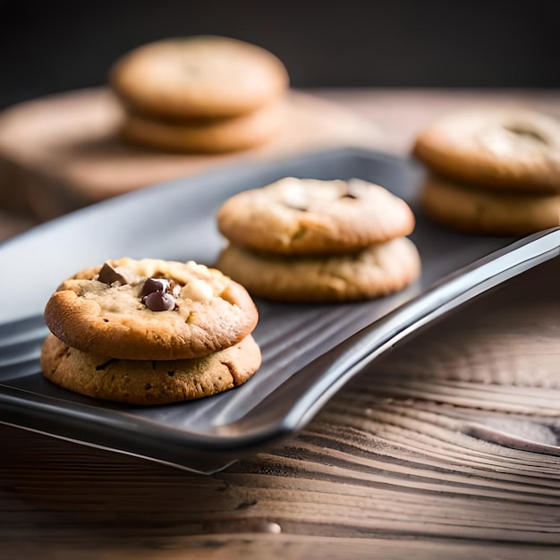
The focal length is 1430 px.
The depth at the chocolate chip at 112,275 is 0.449 m.
From the viewpoint of this photo, pixel 137,445 is 0.392 m away.
The cookie stack on tray at 150,333 sits 0.416 m from the camera.
The distance separating pixel 477,336 and pixel 494,275 is roughly 0.039 m.
In the real scene, the chocolate chip at 112,275 and the cookie with chocolate chunk at 148,374 are separated by 0.041 m, point to point.
The cookie with chocolate chunk at 148,374 lies at roughly 0.423 m from the camera.
